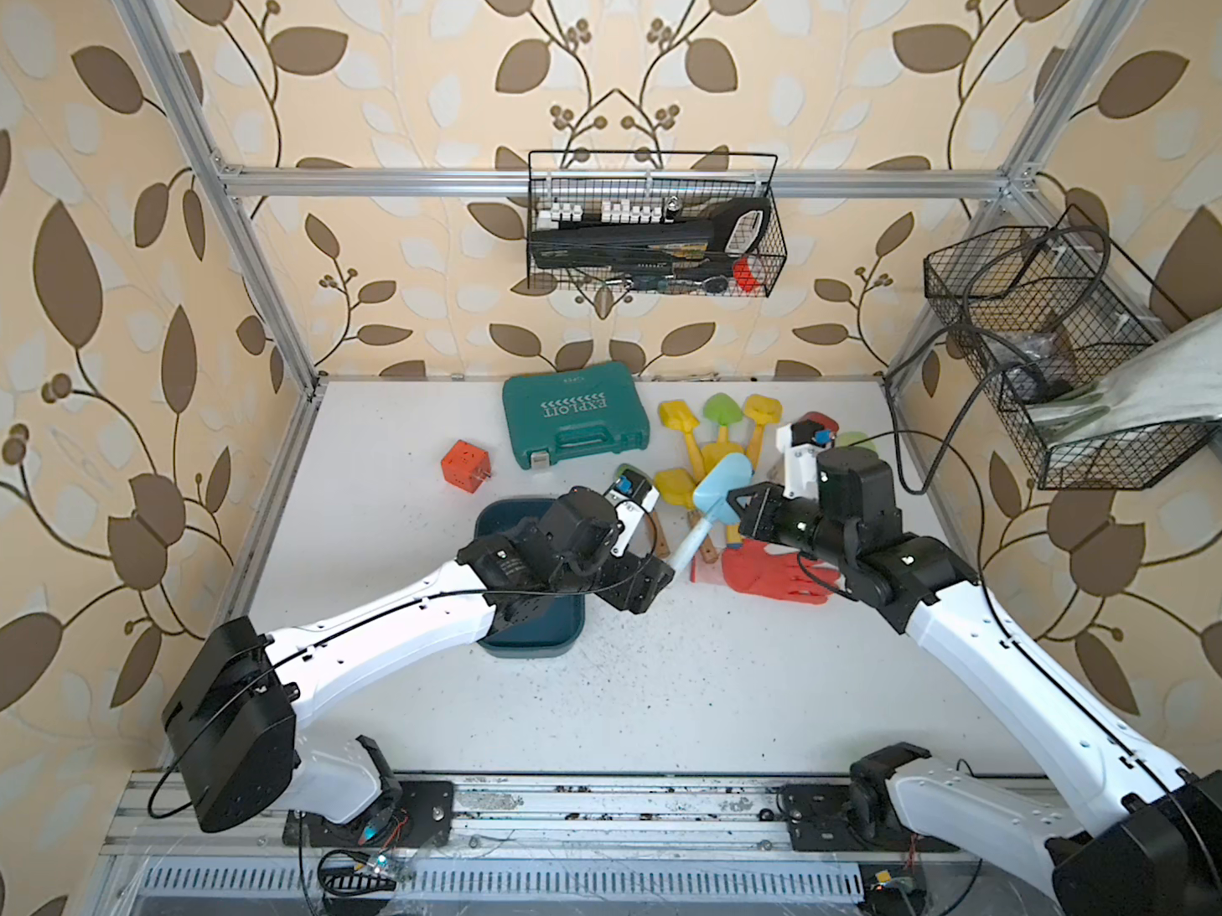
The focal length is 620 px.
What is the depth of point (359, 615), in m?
0.485
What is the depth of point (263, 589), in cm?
95.3
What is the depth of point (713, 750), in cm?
81.0
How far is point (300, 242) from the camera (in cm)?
103.5
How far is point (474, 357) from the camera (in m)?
1.224
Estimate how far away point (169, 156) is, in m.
0.882
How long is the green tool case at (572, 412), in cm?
25.0
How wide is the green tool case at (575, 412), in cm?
16.8
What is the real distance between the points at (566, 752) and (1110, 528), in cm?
75.5
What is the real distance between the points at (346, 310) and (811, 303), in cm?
85.6
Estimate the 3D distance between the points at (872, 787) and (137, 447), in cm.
96.3
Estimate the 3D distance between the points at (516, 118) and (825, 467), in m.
0.643
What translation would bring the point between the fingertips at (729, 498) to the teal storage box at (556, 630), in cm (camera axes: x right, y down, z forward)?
-22.3, 18.4, 4.1
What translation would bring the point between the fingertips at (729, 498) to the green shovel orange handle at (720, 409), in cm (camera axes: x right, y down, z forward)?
8.3, -13.4, 37.6
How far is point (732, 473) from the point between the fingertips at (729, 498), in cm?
3.3
